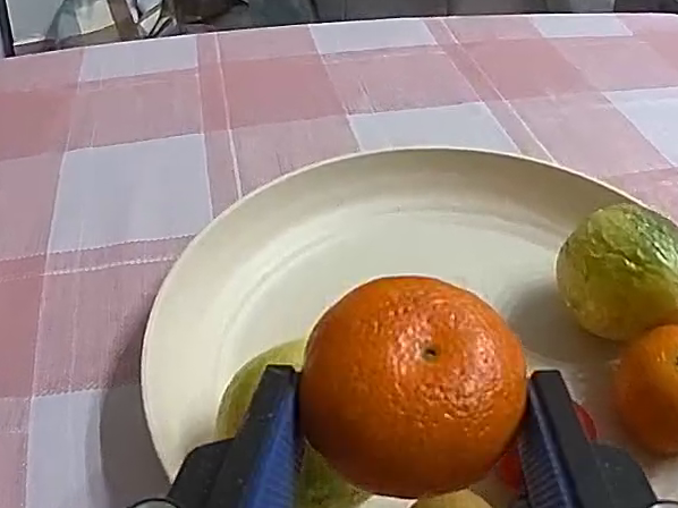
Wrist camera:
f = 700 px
Can I get the width of the large orange at (415, 372)? Report lengths in cm.
Around 3.7 centimeters, I'd say.

I'd like to know which is nearer the camera: the yellow-green fruit at (629, 274) or the large orange at (415, 372).
The large orange is closer to the camera.

How far off is the large orange at (415, 372) from the cream plate at (484, 223)? Report lengths in cm.
Around 17.4 centimeters.

